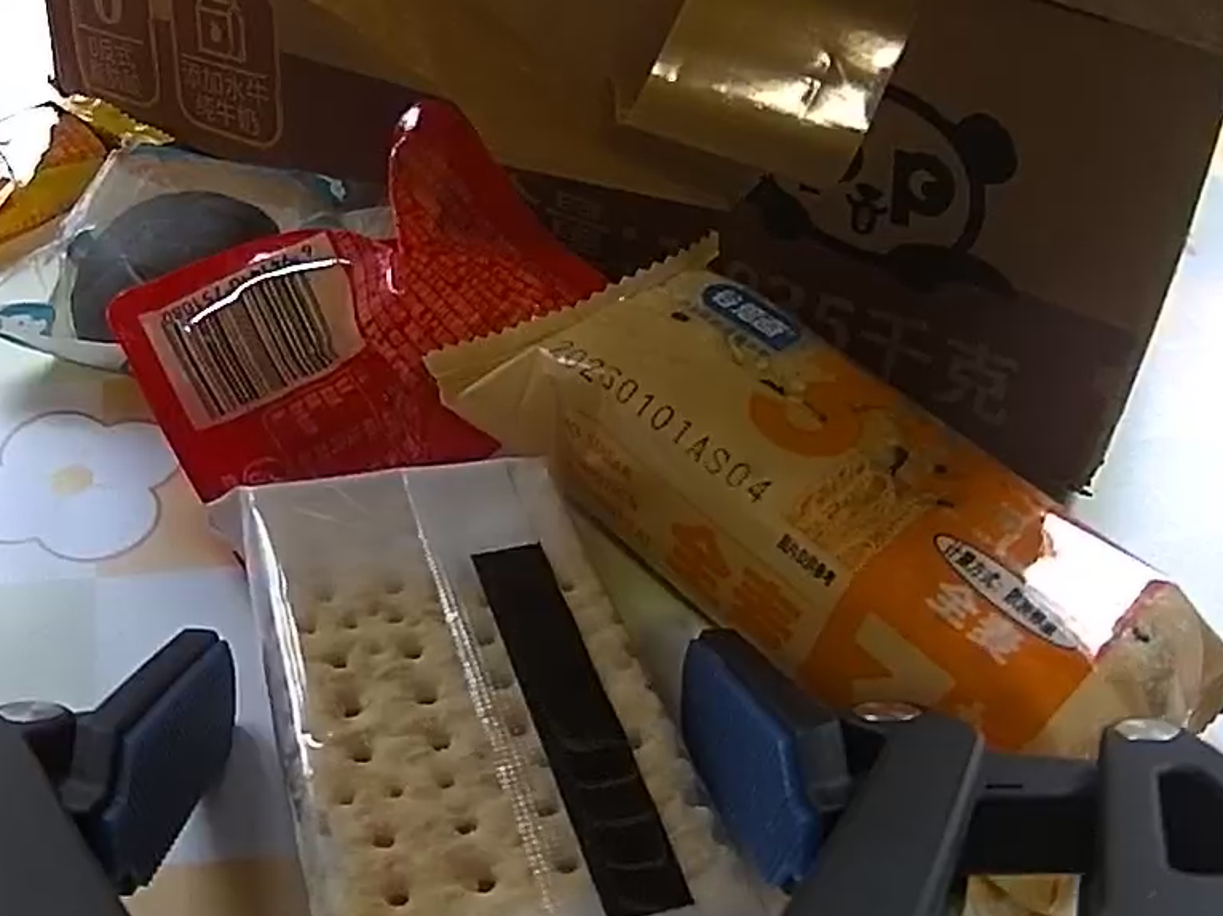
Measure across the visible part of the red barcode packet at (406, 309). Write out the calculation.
Actual size ≈ 7.2 cm
Endpoints: (176, 455), (540, 225)
Size in pixels = √((540 − 176)² + (455 − 225)²) = 431 px
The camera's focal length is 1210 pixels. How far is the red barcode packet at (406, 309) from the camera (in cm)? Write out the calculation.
Distance from the camera = focal length × actual size / size in pixels = 1210 × 7.2 / 431 = 20.2 cm
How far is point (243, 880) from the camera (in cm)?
13.9
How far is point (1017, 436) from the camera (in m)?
0.197
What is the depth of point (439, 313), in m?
0.196
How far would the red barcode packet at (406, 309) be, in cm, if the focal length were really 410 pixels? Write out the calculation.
Distance from the camera = focal length × actual size / size in pixels = 410 × 7.2 / 431 = 6.8 cm
